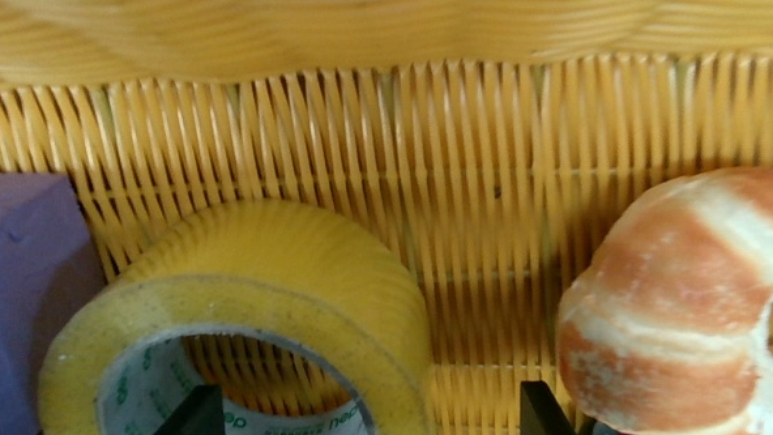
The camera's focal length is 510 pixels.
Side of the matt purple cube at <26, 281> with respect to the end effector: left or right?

left

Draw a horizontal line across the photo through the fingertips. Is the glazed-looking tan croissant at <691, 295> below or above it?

above

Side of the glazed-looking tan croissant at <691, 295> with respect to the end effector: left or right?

right

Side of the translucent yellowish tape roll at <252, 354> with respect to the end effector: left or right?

left

